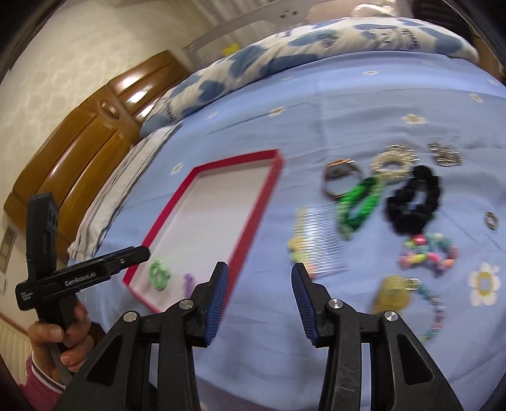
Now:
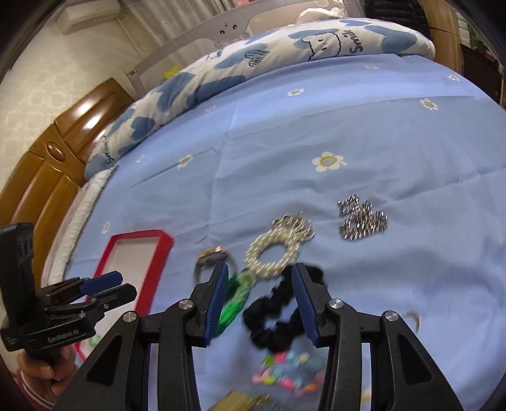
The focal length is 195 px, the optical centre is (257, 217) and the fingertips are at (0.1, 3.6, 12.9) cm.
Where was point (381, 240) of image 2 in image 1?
[463, 168]
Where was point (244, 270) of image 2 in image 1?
[375, 174]
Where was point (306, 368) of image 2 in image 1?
[442, 246]
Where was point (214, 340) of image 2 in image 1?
[354, 233]
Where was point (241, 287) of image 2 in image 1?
[375, 184]
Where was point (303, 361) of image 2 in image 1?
[439, 240]
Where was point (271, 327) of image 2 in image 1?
[409, 212]
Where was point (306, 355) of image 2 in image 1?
[440, 235]
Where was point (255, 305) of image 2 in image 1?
[395, 194]
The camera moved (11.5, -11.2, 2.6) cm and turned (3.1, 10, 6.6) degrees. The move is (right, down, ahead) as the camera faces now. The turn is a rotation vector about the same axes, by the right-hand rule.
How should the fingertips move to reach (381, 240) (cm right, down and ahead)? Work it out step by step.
Match in image 1: (463, 168)
Lens distortion: too large to triangulate
Depth by eye ~ 17.0 cm
Right of the camera ~ 12.7 cm
Down from the camera ~ 2.4 cm
Offset = (right, down, depth) - fingertips = (12.7, 2.4, 17.0) - (0.1, 3.6, 12.9) = (12.6, -1.2, 4.1) cm
Between the fingers? no
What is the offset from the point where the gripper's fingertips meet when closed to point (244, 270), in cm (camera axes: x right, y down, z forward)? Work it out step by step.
Match in image 1: (375, 174)
Lens distortion: too large to triangulate
Depth by eye ~ 20.0 cm
Right of the camera ~ -1.4 cm
Down from the camera ~ 5.7 cm
Offset = (right, down, depth) - fingertips = (-1.4, 5.7, 20.0) - (0.1, 3.6, 12.9) = (-1.5, 2.1, 7.1) cm
Between the fingers? no
